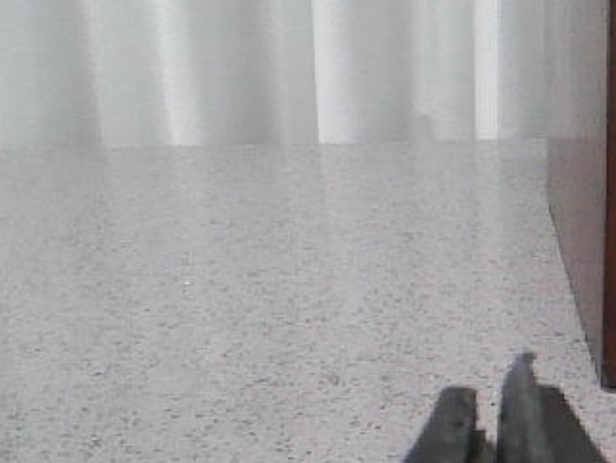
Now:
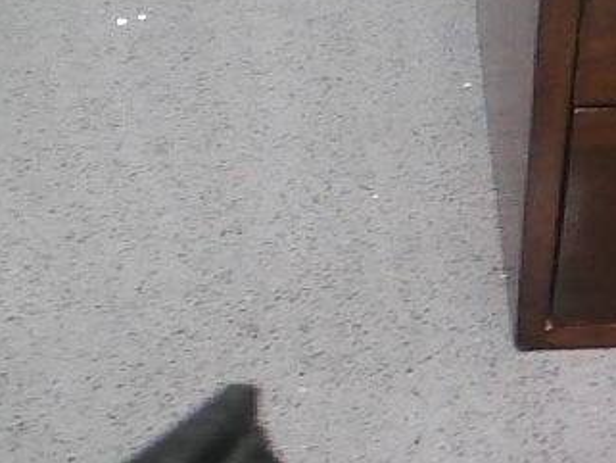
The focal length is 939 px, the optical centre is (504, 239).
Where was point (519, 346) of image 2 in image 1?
[606, 388]
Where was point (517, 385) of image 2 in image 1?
[607, 414]
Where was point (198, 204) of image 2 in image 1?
[285, 305]
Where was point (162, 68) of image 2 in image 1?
[258, 231]
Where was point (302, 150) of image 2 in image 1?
[385, 272]
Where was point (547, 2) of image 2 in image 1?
out of view
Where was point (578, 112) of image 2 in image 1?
out of view
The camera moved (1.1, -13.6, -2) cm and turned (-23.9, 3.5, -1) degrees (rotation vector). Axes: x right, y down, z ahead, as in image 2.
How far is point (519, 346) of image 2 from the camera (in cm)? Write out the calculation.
Match in image 1: (606, 388)
Lens distortion: small
Corrected for the turn = (606, 388) rotated by (23.9, -3.5, 1) degrees = (550, -9)
Parallax in y = -9 − 346 = -355 px
Pixels from centre = -9 − 239 = -248 px
Depth = (focal length × move down − pixels from centre × move ahead) ÷ parallax = (939 × (-13.6) − (-248) × (-2)) ÷ (-355) = (-12770.4 − 496) ÷ (-355) = -13266.4 ÷ (-355) = 37.4 cm
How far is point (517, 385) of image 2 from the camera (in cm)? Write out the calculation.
Match in image 1: (607, 414)
Lens distortion: small
Corrected for the turn = (607, 414) rotated by (23.9, -3.5, 1) degrees = (550, 18)
Parallax in y = 18 − 385 = -367 px
Pixels from centre = 18 − 239 = -221 px
Depth = (focal length × move down − pixels from centre × move ahead) ÷ parallax = (939 × (-13.6) − (-221) × (-2)) ÷ (-367) = (-12770.4 − 442) ÷ (-367) = -13212.4 ÷ (-367) = 36.0 cm
